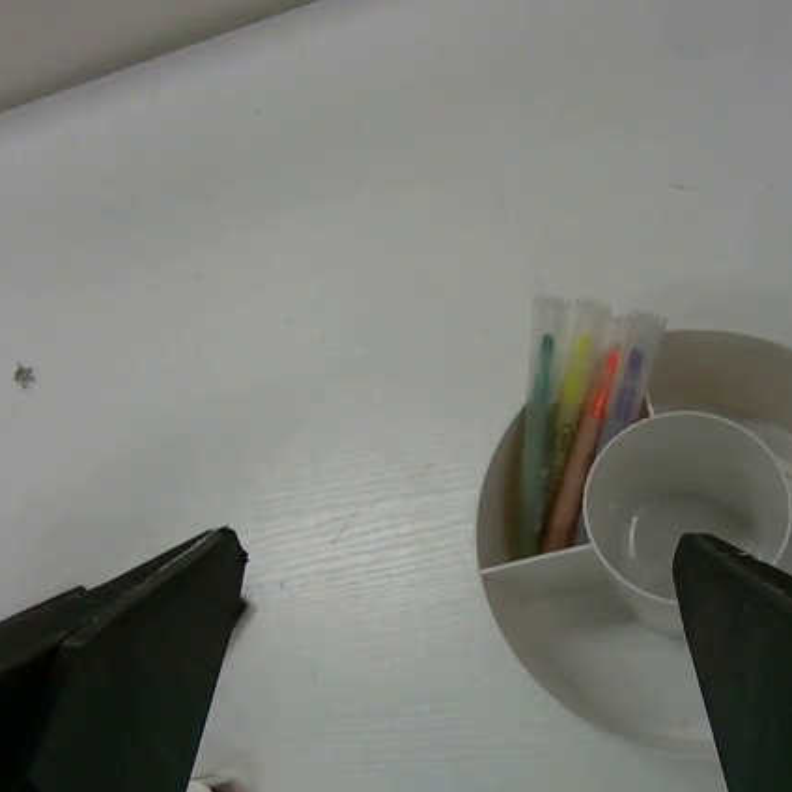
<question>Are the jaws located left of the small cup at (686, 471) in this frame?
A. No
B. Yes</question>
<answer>B</answer>
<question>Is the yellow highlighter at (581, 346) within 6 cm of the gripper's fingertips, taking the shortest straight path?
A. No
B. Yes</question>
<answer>A</answer>
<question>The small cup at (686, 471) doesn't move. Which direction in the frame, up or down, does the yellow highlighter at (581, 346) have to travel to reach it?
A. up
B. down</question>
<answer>B</answer>
